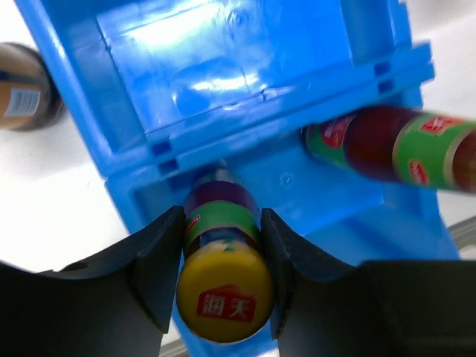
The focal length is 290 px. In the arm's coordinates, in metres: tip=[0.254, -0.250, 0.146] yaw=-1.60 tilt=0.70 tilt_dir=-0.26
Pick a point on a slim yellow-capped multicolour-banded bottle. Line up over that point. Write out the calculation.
Slim yellow-capped multicolour-banded bottle: at (225, 286)
Spot straight below the gripper: (221, 214)
Offset right in the image ≈ -0.007 m
Offset up in the image ≈ -0.006 m
Image right, in the arm's axes = (cos(yaw), sin(yaw)) = (cos(-1.60), sin(-1.60)) = (-0.029, -1.000)
Image up, in the arm's axes = (-sin(yaw), cos(yaw)) = (1.000, -0.029)
Move = offset right × image right + offset up × image up = -0.007 × (-0.029, -1.000) + (-0.006) × (1.000, -0.029) = (-0.006, 0.007) m
Target = tip + move = (0.254, -0.250) + (-0.006, 0.007) = (0.248, -0.243) m
Length of the move = √((-0.006)² + 0.007²) = 0.009 m
Lined up before moving (within 0.02 m)? 0.009 < 0.02, so yes
